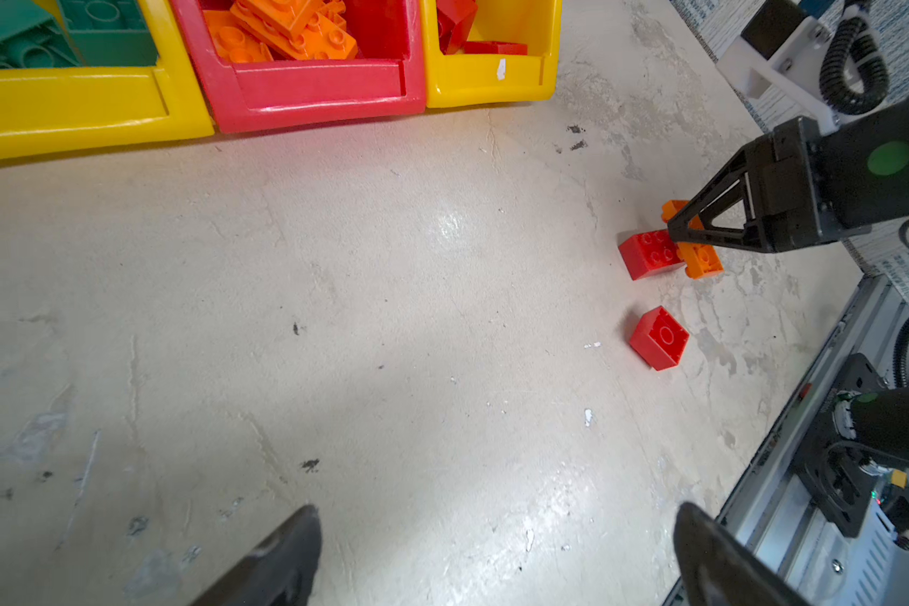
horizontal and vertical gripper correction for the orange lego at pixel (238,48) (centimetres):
left: 15.2, up: 12.3
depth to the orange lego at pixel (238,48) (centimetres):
21.8
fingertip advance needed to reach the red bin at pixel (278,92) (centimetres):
16.2
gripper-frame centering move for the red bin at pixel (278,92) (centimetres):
left: 11.4, up: 9.9
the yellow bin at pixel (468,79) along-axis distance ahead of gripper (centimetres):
23.5
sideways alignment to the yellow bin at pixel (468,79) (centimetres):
left: 1.6
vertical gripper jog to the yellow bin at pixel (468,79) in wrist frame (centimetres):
up: 11.0
